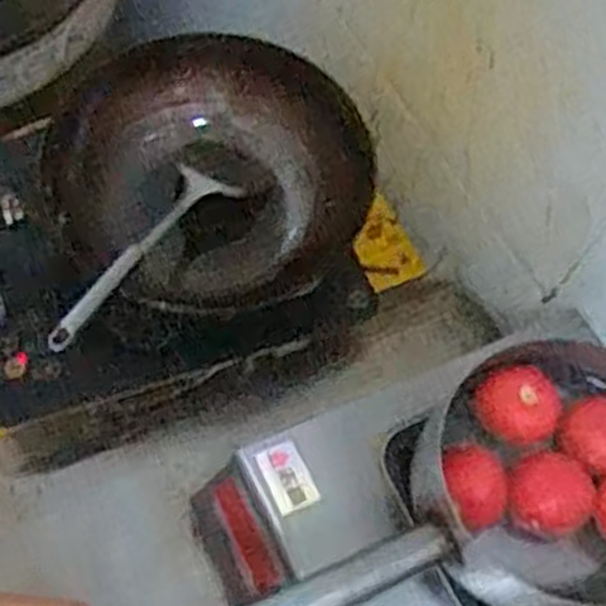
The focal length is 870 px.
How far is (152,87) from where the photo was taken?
84.8cm

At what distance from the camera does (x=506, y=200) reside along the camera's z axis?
2.739ft

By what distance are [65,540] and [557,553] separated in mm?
404

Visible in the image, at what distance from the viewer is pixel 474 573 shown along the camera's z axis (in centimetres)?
63.7

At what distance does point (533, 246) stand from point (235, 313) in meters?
0.266

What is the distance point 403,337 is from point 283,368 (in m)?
0.133

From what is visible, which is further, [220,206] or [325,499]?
[220,206]

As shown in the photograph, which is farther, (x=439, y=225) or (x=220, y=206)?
(x=439, y=225)

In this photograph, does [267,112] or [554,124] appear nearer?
[554,124]

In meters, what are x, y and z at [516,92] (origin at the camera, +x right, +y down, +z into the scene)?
(0.171, -0.173, 0.770)

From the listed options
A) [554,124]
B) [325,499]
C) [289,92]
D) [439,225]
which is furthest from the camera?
[439,225]

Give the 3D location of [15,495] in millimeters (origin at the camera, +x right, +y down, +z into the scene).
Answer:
(-260, 175, 755)

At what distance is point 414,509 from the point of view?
25.04 inches

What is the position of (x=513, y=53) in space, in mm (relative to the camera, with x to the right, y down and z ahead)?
(164, -201, 755)

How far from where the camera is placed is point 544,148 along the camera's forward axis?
76.7 centimetres

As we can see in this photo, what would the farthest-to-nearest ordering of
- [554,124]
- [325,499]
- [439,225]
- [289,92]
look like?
[439,225], [289,92], [554,124], [325,499]

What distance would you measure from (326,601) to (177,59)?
1.756 ft

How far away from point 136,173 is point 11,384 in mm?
239

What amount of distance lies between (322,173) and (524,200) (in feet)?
0.574

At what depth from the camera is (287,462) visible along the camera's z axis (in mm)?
677

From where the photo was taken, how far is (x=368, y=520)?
67.7 centimetres

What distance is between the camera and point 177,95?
2.790 ft

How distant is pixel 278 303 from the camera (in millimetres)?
817
